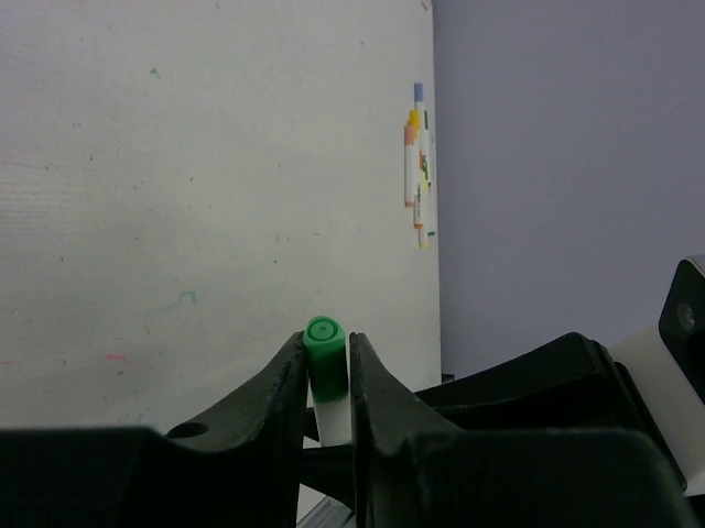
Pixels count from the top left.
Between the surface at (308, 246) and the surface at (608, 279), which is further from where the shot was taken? The surface at (608, 279).
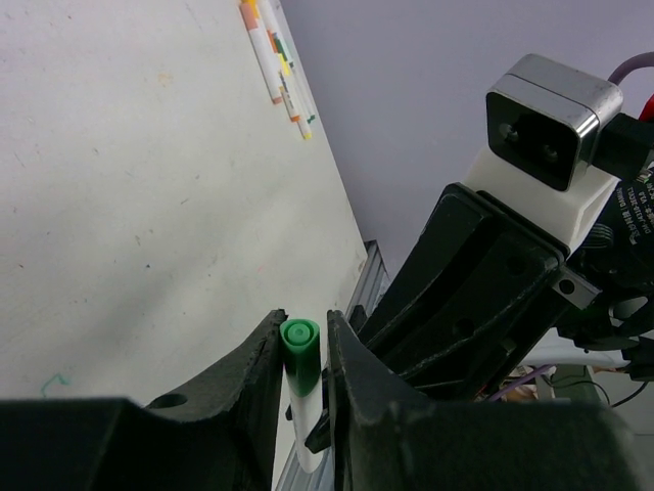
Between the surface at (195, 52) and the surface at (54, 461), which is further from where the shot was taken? The surface at (195, 52).
